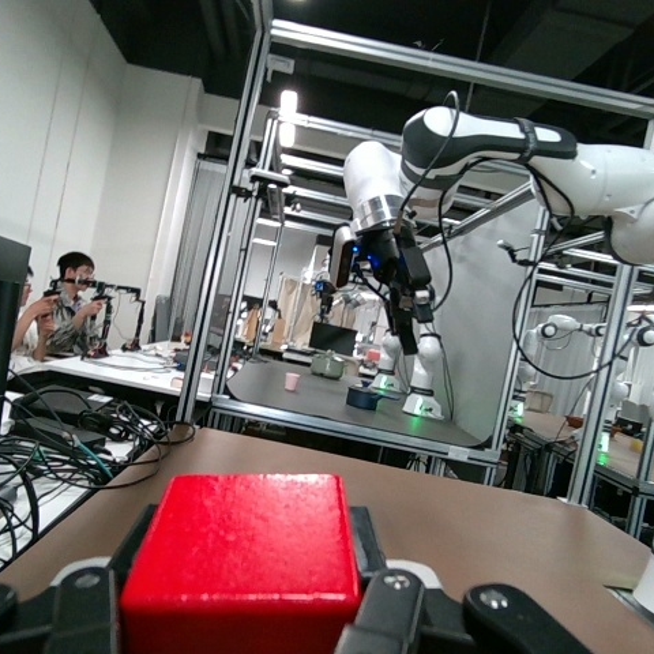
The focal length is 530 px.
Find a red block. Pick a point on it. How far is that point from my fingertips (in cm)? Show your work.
Where the fingertips would meet: pixel (256, 532), depth ≈ 16.4 cm
Red block: pixel (247, 568), depth ≈ 11.3 cm
Ahead = object depth - fingertip depth = 11.3 - 16.4 = -5.1 cm
Right of the fingertips ≈ 0.1 cm
Down from the fingertips ≈ -1.2 cm
Distance = √(ahead² + right² + down²) = √((-5.1)² + 0.1² + (-1.2)²) = 5.2 cm
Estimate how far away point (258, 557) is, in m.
0.12
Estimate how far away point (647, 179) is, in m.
0.81
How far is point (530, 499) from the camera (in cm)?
149.9
